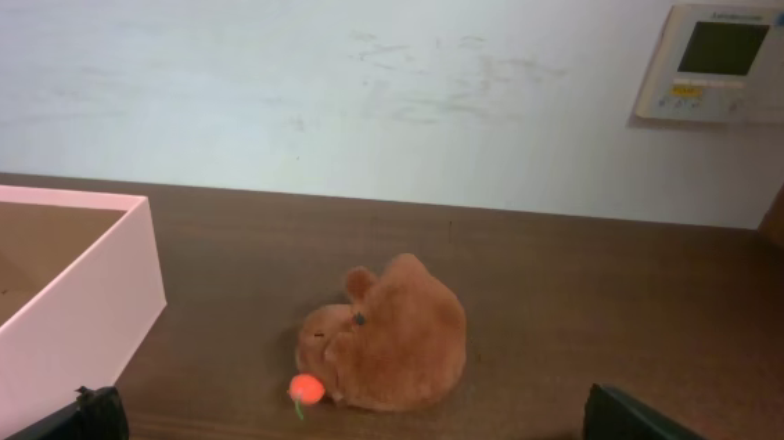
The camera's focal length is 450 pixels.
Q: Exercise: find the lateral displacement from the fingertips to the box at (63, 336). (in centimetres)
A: left 15.9 centimetres
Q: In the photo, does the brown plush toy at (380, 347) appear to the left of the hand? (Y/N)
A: N
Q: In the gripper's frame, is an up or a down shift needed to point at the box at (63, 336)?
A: down
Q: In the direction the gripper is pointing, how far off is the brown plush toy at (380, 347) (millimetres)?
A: approximately 155 millimetres
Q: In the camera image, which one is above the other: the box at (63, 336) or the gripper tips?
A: the box at (63, 336)
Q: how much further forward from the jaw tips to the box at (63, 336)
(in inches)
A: approximately 5.3 inches
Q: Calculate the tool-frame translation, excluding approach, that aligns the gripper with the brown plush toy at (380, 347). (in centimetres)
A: right 2.2 centimetres / down 10.1 centimetres
